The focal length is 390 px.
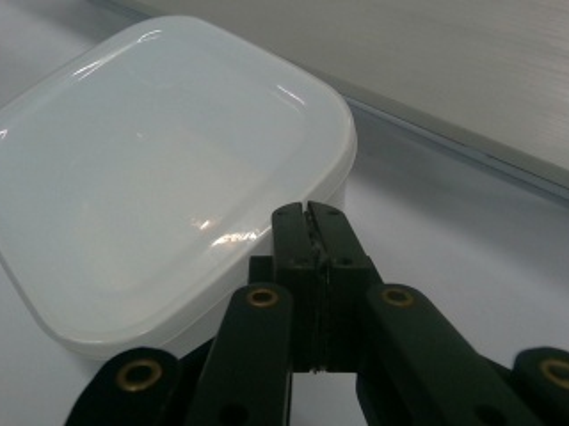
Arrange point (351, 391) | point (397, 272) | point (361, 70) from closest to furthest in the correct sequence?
point (351, 391)
point (397, 272)
point (361, 70)

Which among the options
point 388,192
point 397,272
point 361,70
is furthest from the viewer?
point 361,70

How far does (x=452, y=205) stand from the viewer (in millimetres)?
174

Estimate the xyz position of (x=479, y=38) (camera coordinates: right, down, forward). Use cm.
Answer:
(10.2, -9.2, 20.5)

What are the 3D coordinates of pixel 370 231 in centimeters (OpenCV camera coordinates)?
(3.8, 0.8, 17.2)

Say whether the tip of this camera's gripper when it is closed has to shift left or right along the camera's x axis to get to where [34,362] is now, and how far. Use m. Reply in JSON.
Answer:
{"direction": "left", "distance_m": 0.113}

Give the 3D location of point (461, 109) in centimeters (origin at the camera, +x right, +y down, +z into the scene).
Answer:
(8.2, -4.8, 18.2)

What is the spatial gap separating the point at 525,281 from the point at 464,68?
0.11m

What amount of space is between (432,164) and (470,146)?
0.057ft

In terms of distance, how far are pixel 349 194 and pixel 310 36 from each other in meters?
0.10

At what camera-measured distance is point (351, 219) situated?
0.581 feet

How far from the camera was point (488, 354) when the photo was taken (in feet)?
0.46

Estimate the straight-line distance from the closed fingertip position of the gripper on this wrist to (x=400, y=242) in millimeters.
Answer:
72

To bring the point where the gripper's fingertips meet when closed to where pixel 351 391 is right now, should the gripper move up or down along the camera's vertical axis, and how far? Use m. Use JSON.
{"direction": "down", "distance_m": 0.056}

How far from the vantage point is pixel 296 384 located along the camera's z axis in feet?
0.47

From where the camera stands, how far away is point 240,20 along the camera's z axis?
0.25 m

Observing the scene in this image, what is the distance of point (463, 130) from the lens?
17.7 centimetres

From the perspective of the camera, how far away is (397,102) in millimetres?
191

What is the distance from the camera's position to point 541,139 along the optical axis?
167mm

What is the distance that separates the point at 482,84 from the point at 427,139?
3.6cm

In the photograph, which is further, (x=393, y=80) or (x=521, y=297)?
(x=393, y=80)

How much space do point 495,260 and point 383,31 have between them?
5.49 inches

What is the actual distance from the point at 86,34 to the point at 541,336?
13.45 inches

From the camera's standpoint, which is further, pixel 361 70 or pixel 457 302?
pixel 361 70

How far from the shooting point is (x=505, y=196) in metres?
0.17

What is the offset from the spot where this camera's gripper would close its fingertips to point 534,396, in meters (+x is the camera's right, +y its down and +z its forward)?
(0.030, 0.017, -0.057)

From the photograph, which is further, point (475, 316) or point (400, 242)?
point (400, 242)
